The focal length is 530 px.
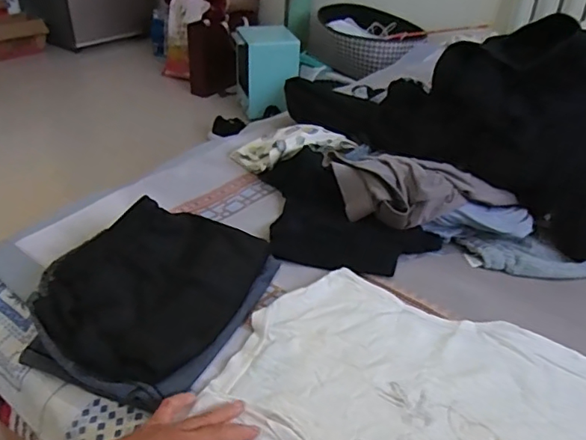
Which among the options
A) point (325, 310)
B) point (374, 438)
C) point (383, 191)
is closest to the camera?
point (374, 438)

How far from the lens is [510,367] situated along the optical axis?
0.625 m

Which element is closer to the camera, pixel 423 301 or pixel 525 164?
pixel 423 301

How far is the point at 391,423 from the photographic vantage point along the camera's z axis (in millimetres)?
552

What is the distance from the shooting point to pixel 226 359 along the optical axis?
621mm

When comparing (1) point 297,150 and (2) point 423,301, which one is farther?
(1) point 297,150

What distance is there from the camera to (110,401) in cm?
59.4

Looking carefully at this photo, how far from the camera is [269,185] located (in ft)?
3.120

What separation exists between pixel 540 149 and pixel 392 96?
0.313 metres

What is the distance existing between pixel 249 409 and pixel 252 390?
3.3 centimetres

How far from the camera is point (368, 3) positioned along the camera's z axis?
7.449 ft

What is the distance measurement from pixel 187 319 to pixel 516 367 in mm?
395

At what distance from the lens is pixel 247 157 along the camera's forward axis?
39.38 inches

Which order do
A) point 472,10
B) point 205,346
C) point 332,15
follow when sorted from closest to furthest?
point 205,346, point 472,10, point 332,15

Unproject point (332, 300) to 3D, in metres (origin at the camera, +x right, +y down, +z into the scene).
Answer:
(0.051, 0.105, 0.690)

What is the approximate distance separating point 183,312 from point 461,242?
447mm

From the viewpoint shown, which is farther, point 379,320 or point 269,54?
point 269,54

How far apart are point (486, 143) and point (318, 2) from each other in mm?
1822

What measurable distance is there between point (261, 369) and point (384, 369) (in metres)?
0.141

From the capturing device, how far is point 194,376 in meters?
0.585

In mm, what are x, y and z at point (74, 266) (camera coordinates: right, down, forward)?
(-276, 59, 663)

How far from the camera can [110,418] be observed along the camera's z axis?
1.902 ft

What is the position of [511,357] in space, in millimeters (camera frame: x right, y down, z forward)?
(264, 166, 636)
